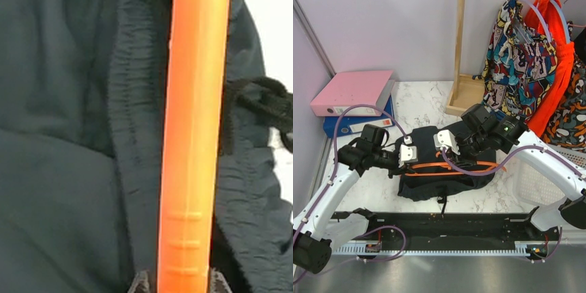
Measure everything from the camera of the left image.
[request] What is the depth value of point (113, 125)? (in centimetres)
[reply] approximately 31.2cm
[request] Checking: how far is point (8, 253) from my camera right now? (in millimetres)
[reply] approximately 284mm
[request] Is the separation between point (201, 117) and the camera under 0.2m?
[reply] yep
